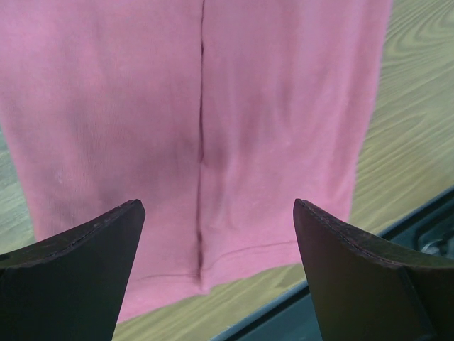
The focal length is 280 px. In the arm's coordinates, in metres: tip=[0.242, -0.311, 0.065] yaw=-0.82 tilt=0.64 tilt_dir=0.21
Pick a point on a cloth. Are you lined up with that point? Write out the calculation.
Cloth: pixel (215, 111)
Spot straight below the gripper: (194, 174)
Gap right in the picture ≈ 0.016 m
Gap up in the picture ≈ 0.042 m
Picture right, in the arm's axes = (cos(yaw), sin(yaw)) = (cos(-0.82), sin(-0.82)) = (0.682, -0.731)
Picture up, in the arm's axes = (-sin(yaw), cos(yaw)) = (0.731, 0.682)
Move = gap right × picture right + gap up × picture up = 0.016 × (0.682, -0.731) + 0.042 × (0.731, 0.682) = (0.042, 0.017) m
Goal = tip + move = (0.242, -0.311) + (0.042, 0.017) = (0.284, -0.294) m
Distance to move = √(0.042² + 0.017²) = 0.045 m
Lined up (within 0.02 m)? 0.045 ≥ 0.02, so no
